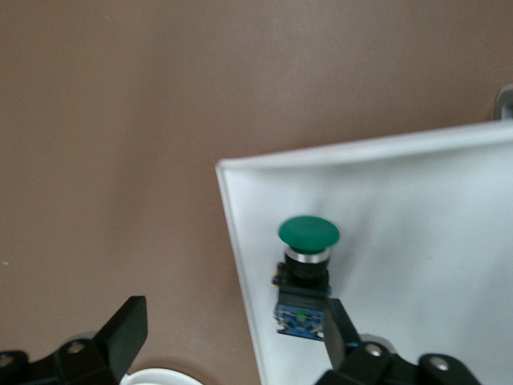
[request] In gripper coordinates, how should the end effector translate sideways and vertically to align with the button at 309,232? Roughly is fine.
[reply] You'd move 4 centimeters to the right and 3 centimeters up.
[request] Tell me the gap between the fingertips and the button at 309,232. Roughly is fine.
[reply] It's 7 centimeters.
